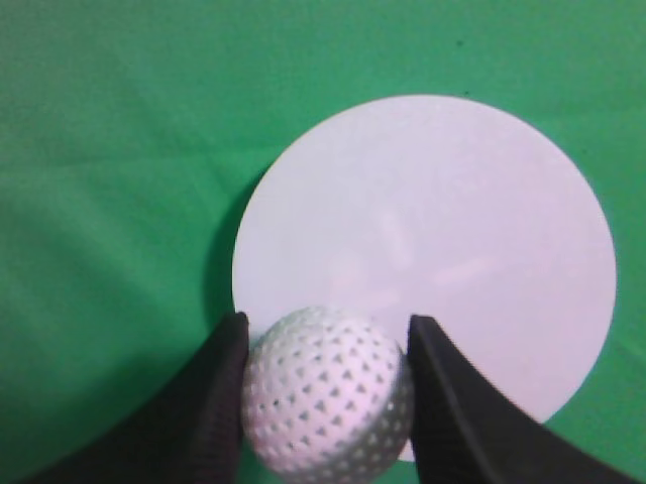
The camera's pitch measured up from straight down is 18°.
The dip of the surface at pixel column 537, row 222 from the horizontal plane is 5°.
